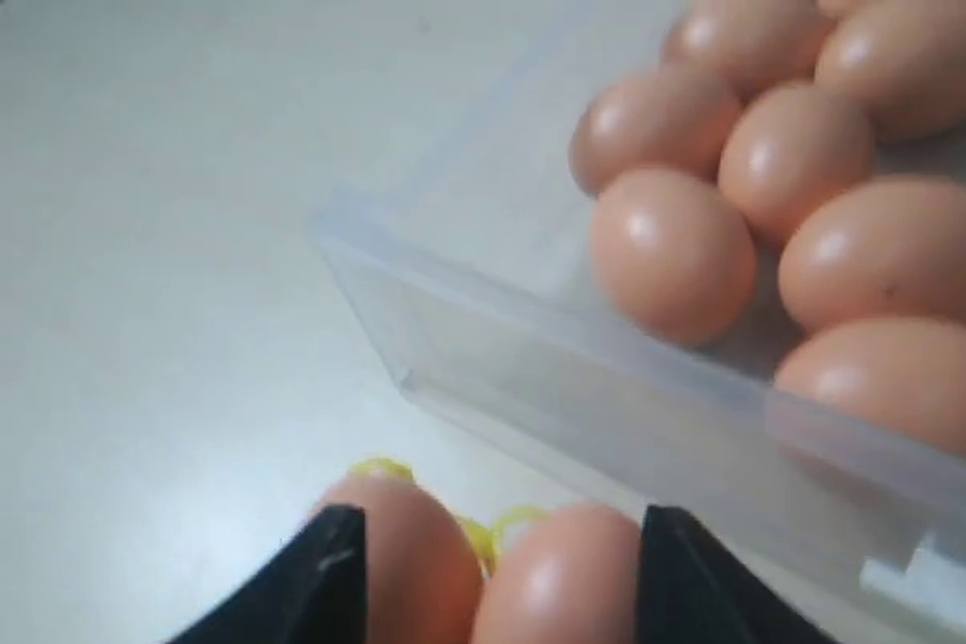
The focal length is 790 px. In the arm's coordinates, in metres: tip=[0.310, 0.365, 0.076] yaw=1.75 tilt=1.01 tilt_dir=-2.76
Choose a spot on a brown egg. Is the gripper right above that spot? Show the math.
Brown egg: at (670, 247)
Where the gripper would land: (545, 607)
Offset right in the image ~ 0.030 m
Offset up in the image ~ 0.102 m
Image right, in the arm's axes = (cos(yaw), sin(yaw)) = (cos(1.75), sin(1.75)) = (-0.178, 0.984)
Image up, in the arm's axes = (-sin(yaw), cos(yaw)) = (-0.984, -0.178)
Move = offset right * image right + offset up * image up = 0.030 * (-0.178, 0.984) + 0.102 * (-0.984, -0.178) = (-0.106, 0.011) m
New position = tip + move = (0.310, 0.365) + (-0.106, 0.011) = (0.204, 0.376) m
Distance to move = sqrt((-0.106)**2 + 0.011**2) = 0.107 m
Lined up (within 0.02 m)? 0.107 >= 0.02, so no
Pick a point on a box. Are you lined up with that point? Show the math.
Box: at (492, 351)
Where the gripper would land: (545, 607)
Offset right in the image ~ -0.021 m
Offset up in the image ~ 0.081 m
Image right, in the arm's axes = (cos(yaw), sin(yaw)) = (cos(1.75), sin(1.75)) = (-0.178, 0.984)
Image up, in the arm's axes = (-sin(yaw), cos(yaw)) = (-0.984, -0.178)
Move = offset right * image right + offset up * image up = -0.021 * (-0.178, 0.984) + 0.081 * (-0.984, -0.178) = (-0.076, -0.035) m
New position = tip + move = (0.310, 0.365) + (-0.076, -0.035) = (0.234, 0.330) m
Distance to move = sqrt((-0.076)**2 + (-0.035)**2) = 0.084 m
Lined up (within 0.02 m)? 0.084 >= 0.02, so no
